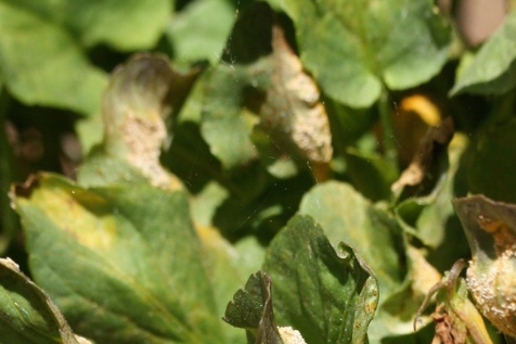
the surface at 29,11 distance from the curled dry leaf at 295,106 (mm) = 61
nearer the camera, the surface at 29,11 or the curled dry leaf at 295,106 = curled dry leaf at 295,106
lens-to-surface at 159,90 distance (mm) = 259
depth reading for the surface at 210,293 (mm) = 249
